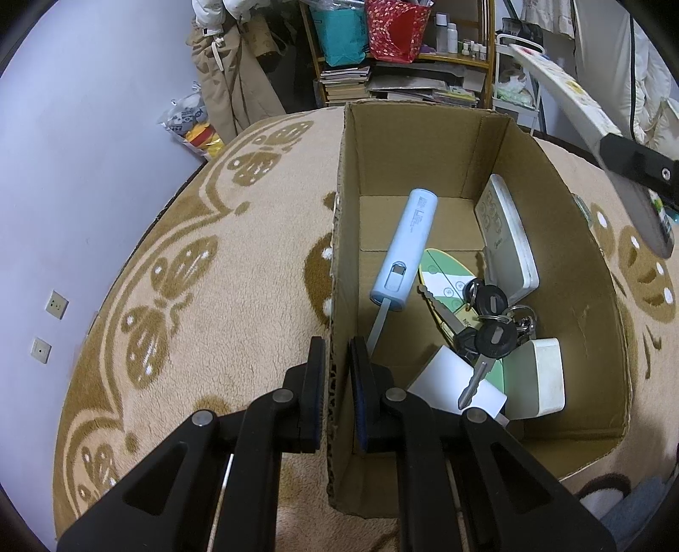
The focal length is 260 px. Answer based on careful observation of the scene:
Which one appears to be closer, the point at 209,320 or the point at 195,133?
the point at 209,320

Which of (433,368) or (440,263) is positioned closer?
(433,368)

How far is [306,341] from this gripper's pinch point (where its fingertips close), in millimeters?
74

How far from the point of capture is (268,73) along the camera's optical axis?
816 mm

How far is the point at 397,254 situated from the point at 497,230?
92 millimetres

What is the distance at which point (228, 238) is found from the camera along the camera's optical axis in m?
0.28

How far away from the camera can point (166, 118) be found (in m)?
0.76

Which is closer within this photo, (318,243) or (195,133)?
(318,243)

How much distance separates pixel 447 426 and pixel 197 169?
1.33 meters

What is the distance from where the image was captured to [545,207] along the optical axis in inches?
5.27

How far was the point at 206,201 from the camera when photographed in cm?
34.0

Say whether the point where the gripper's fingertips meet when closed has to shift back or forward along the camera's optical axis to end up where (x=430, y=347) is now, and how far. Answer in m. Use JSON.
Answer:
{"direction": "forward", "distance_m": 0.051}

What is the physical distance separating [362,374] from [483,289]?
137 millimetres

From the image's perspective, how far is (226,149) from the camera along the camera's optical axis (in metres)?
0.43

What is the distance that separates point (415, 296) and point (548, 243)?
11.3cm

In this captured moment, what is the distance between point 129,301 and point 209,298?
0.489 feet

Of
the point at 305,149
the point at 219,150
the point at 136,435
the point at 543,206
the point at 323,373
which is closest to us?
the point at 323,373

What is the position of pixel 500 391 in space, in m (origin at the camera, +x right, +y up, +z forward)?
(0.107, -0.074, 0.133)

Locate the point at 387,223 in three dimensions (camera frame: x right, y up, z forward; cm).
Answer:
(4.9, 5.1, 24.0)

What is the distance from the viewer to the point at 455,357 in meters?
0.15

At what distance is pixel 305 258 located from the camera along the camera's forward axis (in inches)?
9.53

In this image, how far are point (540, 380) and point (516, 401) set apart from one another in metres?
0.03

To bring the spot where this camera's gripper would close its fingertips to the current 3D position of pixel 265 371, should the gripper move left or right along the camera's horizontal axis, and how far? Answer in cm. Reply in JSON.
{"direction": "left", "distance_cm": 5.5}

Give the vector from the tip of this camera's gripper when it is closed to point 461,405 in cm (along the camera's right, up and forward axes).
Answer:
(7.7, -4.3, 0.2)

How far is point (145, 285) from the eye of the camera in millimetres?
275

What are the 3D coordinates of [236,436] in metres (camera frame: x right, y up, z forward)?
(-0.029, -0.047, 0.064)

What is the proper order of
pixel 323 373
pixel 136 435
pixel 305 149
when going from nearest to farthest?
pixel 323 373
pixel 136 435
pixel 305 149
